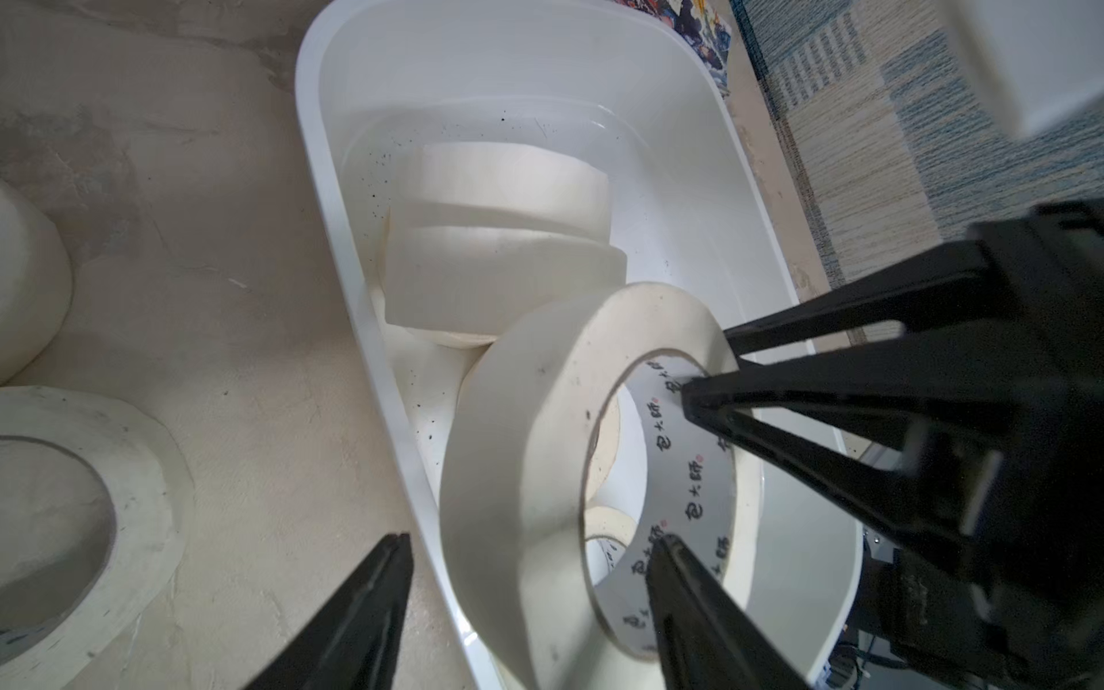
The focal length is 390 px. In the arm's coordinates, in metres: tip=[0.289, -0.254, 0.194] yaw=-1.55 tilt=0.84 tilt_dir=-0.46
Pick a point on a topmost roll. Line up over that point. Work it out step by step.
Topmost roll: at (466, 183)
Spot straight below the gripper: (536, 554)
Error right in the image ≈ -0.009 m
Error up in the image ≈ 0.122 m
Image right, in the arm's axes = (cos(yaw), sin(yaw)) = (cos(-1.55), sin(-1.55)) = (0.021, -1.000)
Image up, in the arm's axes = (-sin(yaw), cos(yaw)) = (1.000, 0.021)
Move = error right · image right + error up · image up = -0.009 · (0.021, -1.000) + 0.122 · (1.000, 0.021) = (0.122, 0.012) m
Goal = tip + move = (0.289, -0.254) + (0.122, 0.012) = (0.411, -0.242) m
Length of the move = √(0.122² + 0.012²) = 0.123 m
Lined up to begin with (within 0.02 m)? 0.123 ≥ 0.02, so no
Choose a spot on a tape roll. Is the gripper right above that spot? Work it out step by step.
Tape roll: at (569, 633)
Spot straight below the gripper: (536, 554)
Error right in the image ≈ 0.005 m
Error up in the image ≈ -0.014 m
Image right, in the arm's axes = (cos(yaw), sin(yaw)) = (cos(-1.55), sin(-1.55)) = (0.021, -1.000)
Image up, in the arm's axes = (-sin(yaw), cos(yaw)) = (1.000, 0.021)
Move = error right · image right + error up · image up = 0.005 · (0.021, -1.000) + (-0.014) · (1.000, 0.021) = (-0.014, -0.005) m
Goal = tip + move = (0.289, -0.254) + (-0.014, -0.005) = (0.275, -0.259) m
Length of the move = √((-0.014)² + (-0.005)²) = 0.015 m
Lined up (within 0.02 m)? 0.015 < 0.02, so yes
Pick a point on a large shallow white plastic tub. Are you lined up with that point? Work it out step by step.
Large shallow white plastic tub: at (577, 77)
Spot straight below the gripper: (536, 554)
Error right in the image ≈ 0.097 m
Error up in the image ≈ 0.288 m
Image right, in the arm's axes = (cos(yaw), sin(yaw)) = (cos(-1.55), sin(-1.55)) = (0.021, -1.000)
Image up, in the arm's axes = (-sin(yaw), cos(yaw)) = (1.000, 0.021)
Move = error right · image right + error up · image up = 0.097 · (0.021, -1.000) + 0.288 · (1.000, 0.021) = (0.290, -0.091) m
Goal = tip + move = (0.289, -0.254) + (0.290, -0.091) = (0.579, -0.345) m
Length of the move = √(0.290² + (-0.091)²) = 0.304 m
Lined up (within 0.02 m)? 0.304 ≥ 0.02, so no
